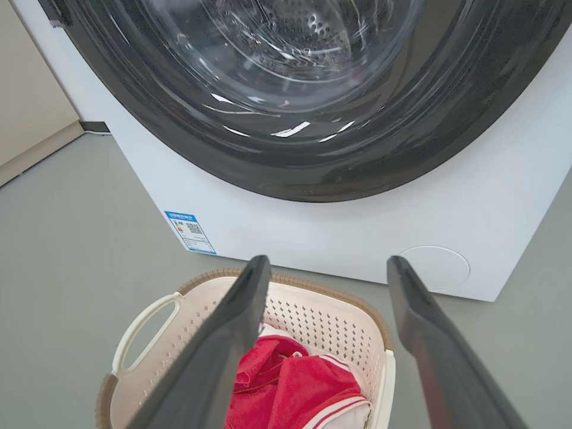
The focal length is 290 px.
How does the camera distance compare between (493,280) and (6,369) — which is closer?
(493,280)

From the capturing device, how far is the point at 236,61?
383 millimetres

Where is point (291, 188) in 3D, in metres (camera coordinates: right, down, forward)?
(0.008, -0.035, 0.410)

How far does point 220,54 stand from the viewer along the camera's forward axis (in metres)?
0.384

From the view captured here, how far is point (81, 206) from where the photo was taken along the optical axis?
977 mm

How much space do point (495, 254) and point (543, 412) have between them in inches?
8.67

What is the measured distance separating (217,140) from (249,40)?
0.409ft

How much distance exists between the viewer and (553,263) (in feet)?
1.628

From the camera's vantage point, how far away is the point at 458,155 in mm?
330

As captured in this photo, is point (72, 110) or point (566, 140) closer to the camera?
point (566, 140)

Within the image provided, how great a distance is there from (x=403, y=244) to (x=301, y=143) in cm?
22.7

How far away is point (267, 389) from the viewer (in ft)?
1.157

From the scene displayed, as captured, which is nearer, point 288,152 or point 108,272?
point 288,152

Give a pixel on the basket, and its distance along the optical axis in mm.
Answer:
(324,316), 384 mm

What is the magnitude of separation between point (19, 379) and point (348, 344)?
586 millimetres

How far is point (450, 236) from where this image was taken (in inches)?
15.97

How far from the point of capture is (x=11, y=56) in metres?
1.203

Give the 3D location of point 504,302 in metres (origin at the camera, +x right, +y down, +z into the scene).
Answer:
(0.378, 0.152, 0.457)
